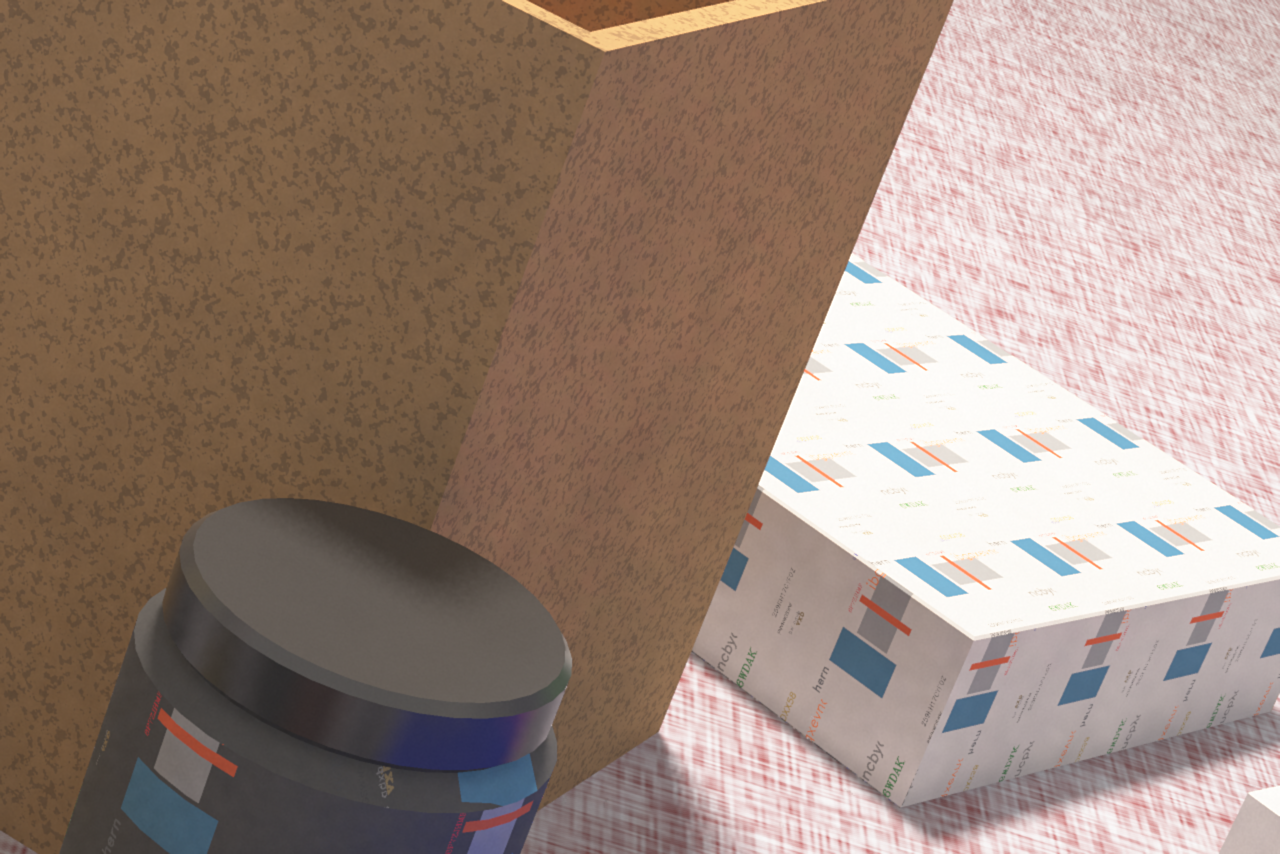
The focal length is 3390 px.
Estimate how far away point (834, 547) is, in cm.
91.4
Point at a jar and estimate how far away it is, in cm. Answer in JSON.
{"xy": [326, 696], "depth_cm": 59.5}
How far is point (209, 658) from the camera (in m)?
0.60
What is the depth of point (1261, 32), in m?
1.99
